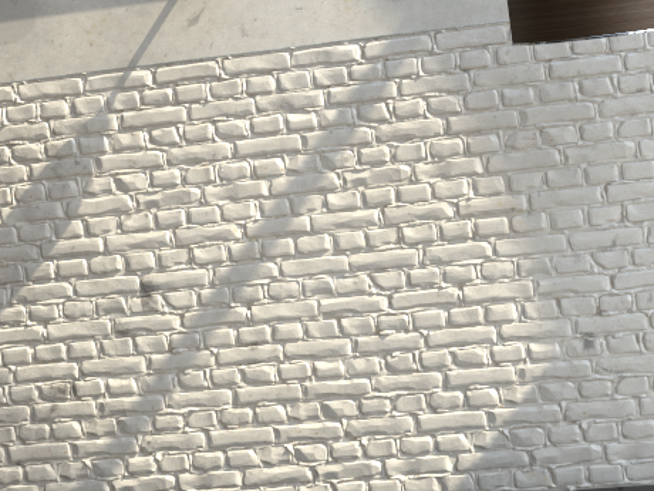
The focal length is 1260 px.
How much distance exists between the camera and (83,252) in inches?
194

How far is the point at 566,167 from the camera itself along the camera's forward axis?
14.8 ft

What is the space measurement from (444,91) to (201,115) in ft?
3.02

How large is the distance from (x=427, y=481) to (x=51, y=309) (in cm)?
157

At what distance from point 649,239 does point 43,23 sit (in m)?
2.40

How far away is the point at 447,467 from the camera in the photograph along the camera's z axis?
15.8 ft

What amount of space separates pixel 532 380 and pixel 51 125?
204 cm

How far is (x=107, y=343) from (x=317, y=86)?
130 centimetres

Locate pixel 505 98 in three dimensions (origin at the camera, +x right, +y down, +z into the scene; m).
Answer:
(0.64, -0.52, 4.49)

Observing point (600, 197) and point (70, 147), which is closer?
point (600, 197)

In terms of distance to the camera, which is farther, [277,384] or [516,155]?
[277,384]

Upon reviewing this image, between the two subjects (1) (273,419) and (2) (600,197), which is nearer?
(2) (600,197)

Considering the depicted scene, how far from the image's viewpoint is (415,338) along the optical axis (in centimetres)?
473

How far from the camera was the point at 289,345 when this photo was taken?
4843mm

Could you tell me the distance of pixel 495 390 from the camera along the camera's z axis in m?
4.72

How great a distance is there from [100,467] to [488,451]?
1502 millimetres

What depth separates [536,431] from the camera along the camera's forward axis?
15.5ft

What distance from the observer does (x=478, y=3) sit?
4446 mm

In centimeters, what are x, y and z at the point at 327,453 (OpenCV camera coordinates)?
(1, 77, 490)

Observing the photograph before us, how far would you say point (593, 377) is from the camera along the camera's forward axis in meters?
4.63

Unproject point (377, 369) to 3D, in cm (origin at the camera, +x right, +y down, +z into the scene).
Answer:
(19, 45, 479)
